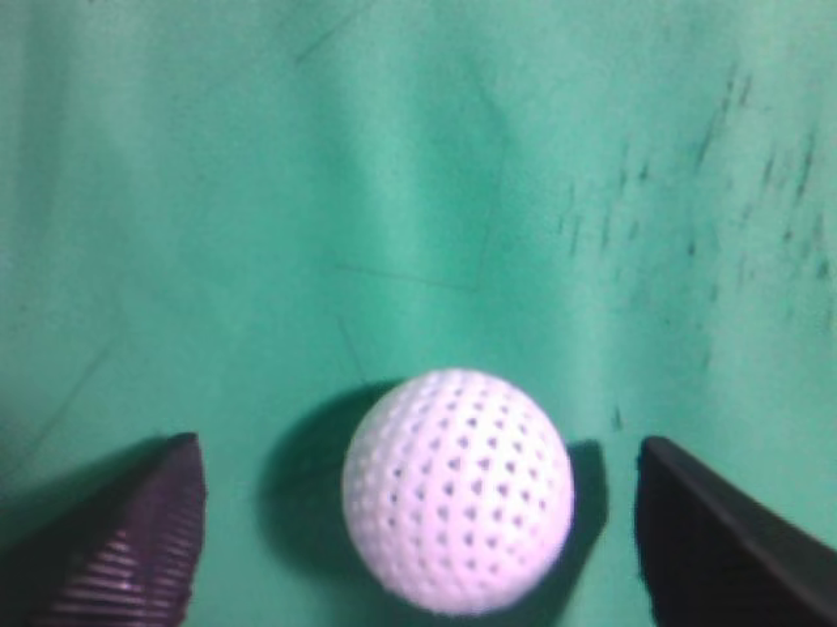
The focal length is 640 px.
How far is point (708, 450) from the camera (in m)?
0.142
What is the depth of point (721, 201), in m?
0.135
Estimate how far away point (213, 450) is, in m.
0.141
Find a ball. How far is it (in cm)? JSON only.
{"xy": [461, 495], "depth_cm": 9.9}
